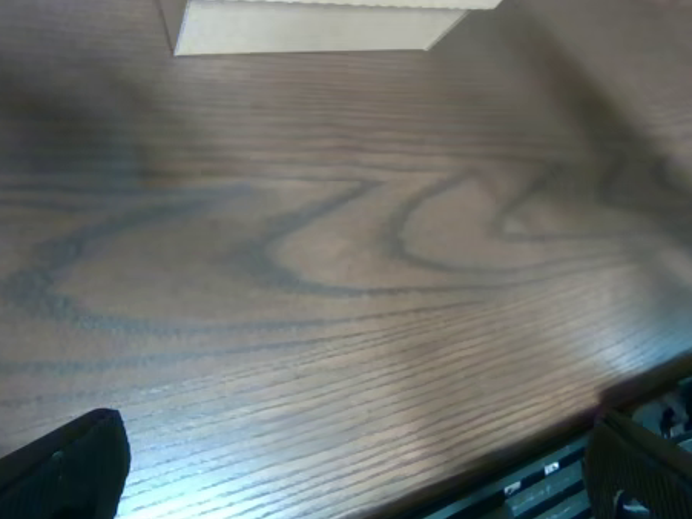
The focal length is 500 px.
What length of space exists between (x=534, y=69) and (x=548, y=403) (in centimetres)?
28.0

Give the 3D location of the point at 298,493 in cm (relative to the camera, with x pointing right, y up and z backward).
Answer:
(-2.7, -13.1, -27.8)

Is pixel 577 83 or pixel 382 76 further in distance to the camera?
pixel 577 83

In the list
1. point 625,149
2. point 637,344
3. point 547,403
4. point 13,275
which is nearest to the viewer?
point 13,275

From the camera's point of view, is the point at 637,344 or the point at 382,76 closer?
the point at 382,76

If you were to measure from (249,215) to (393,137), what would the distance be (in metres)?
0.122

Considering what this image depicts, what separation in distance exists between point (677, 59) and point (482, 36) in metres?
0.291

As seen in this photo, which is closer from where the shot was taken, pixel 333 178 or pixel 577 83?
pixel 333 178

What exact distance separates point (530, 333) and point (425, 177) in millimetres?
143

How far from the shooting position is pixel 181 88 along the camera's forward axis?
28.8 cm

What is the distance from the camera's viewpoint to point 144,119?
0.276 meters

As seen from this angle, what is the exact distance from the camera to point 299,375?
0.290 m

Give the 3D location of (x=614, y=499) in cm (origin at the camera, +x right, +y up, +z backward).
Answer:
(4.6, -4.1, -8.4)

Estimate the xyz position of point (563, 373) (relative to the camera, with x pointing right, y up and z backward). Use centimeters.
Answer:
(17.0, -8.9, -38.5)

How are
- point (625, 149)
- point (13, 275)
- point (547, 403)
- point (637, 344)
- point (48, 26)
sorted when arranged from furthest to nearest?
point (625, 149)
point (637, 344)
point (547, 403)
point (48, 26)
point (13, 275)

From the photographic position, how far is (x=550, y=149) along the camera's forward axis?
422 mm

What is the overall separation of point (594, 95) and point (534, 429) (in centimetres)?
31.1

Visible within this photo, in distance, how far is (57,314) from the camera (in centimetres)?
24.2

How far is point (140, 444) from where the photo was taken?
9.75 inches

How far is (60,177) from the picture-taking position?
25.2 cm

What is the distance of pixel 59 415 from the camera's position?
0.770 ft

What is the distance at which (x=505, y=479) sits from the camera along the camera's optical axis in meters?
0.320

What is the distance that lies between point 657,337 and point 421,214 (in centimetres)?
26.8
